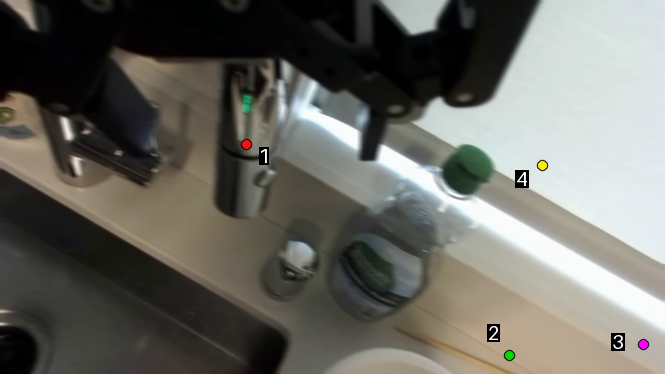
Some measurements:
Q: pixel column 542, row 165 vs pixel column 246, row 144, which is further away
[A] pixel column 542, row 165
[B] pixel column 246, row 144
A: A
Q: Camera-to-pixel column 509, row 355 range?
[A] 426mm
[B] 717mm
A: A
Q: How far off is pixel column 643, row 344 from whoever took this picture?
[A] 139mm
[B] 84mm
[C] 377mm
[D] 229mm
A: C
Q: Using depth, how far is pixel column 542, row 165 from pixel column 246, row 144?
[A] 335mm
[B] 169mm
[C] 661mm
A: A
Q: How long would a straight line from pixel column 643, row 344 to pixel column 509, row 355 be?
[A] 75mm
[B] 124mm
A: B
